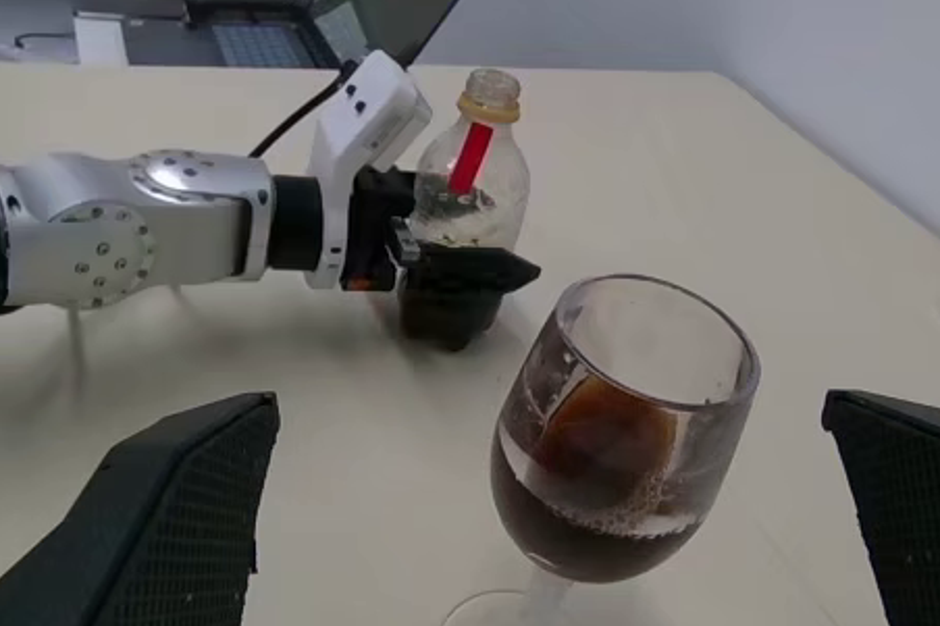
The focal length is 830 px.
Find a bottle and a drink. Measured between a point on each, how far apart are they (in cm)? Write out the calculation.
Bottle: pixel (473, 177), depth ≈ 42.1 cm
Drink: pixel (589, 510), depth ≈ 22.9 cm
Difference in the image plane ≈ 13.4 cm
Depth difference = 42.1 − 22.9 = 19.2 cm
Total distance = √(difference in the image plane² + depth difference²) = √(13.4² + 19.2²) = 23.4 cm
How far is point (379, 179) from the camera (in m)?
0.419
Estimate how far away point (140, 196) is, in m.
0.356
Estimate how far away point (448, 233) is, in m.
0.425
